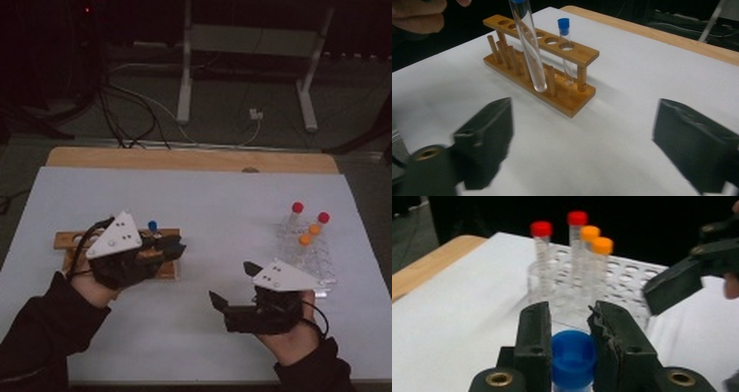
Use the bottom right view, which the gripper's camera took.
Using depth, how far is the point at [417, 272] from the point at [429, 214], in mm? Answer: 2082 mm
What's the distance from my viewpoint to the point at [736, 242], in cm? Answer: Maybe 21.0 cm.
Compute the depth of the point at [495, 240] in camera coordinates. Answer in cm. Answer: Approximately 62.1 cm.
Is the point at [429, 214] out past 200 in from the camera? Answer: no
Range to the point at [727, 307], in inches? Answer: The camera is 18.0 in from the point at [727, 307].
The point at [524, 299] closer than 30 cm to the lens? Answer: no
